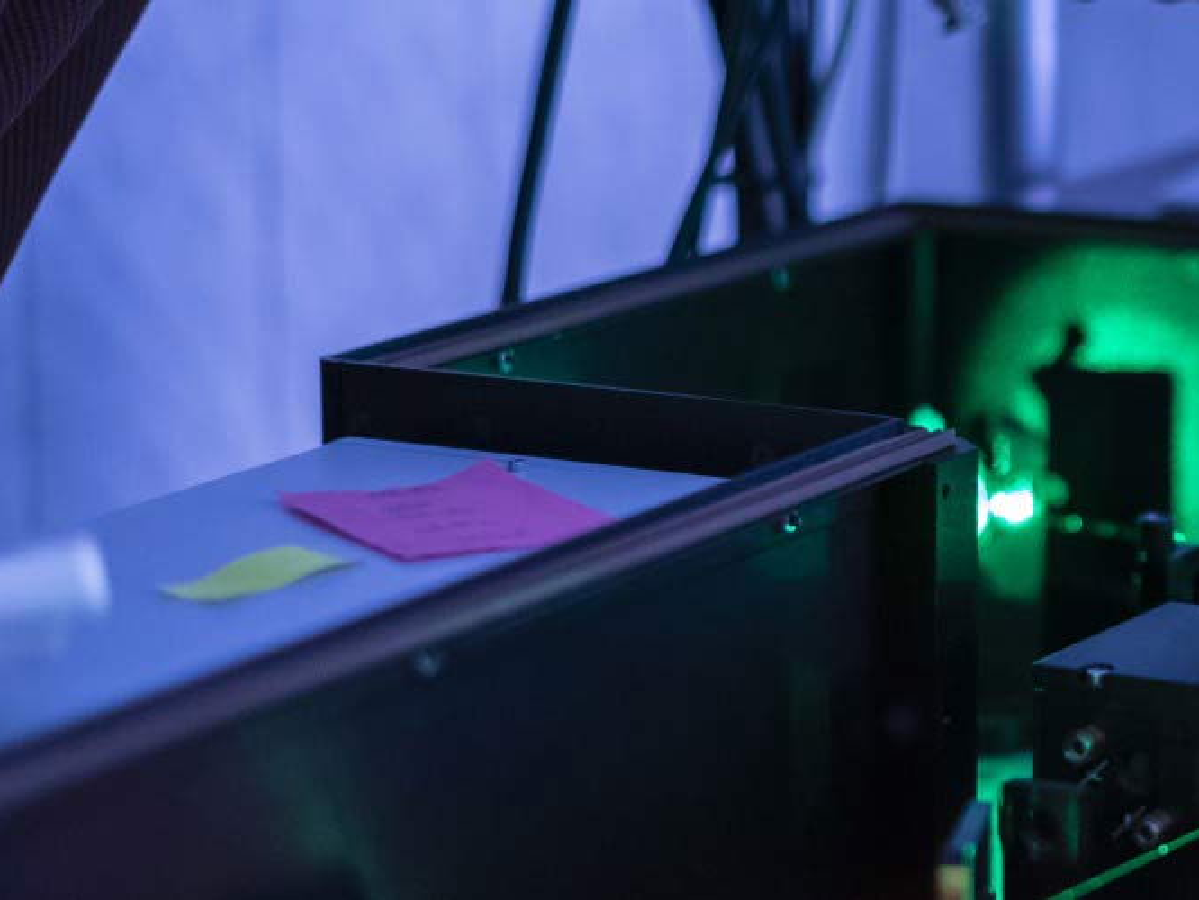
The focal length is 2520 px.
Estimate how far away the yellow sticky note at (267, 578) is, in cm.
70.5
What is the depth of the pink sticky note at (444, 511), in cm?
76.4
